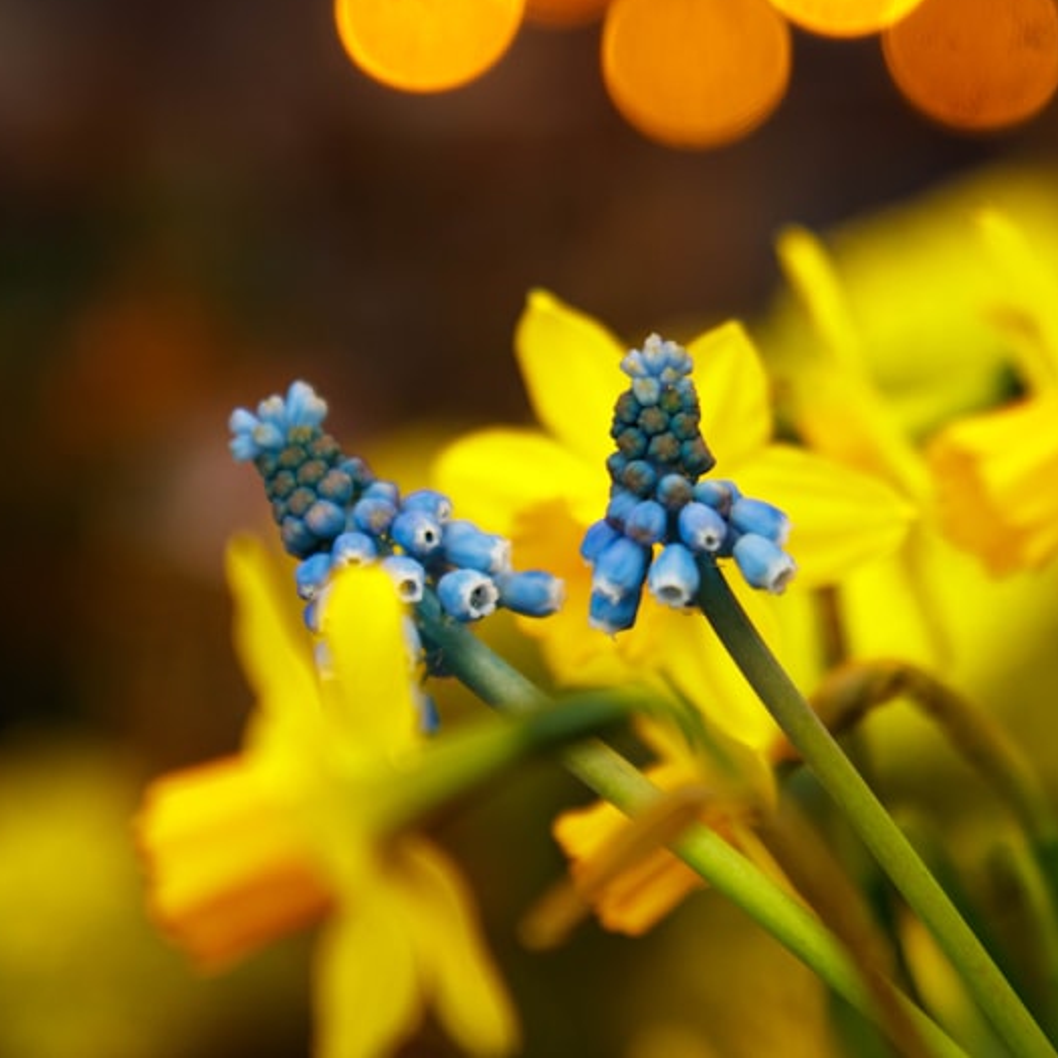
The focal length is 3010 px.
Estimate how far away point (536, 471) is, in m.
0.371
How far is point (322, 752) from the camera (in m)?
0.342
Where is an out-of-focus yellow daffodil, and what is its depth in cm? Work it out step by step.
Position in the image: (576, 497)
Opposite edges: (487, 429), (830, 582)
Apparent size = √((830 − 487)² + (582 − 429)²) = 376 px
Real size ≈ 4.6 cm
Distance = focal length × real size ÷ apparent size = 3010 × 4.6 ÷ 376 = 36.8 cm
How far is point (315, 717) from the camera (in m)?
0.344
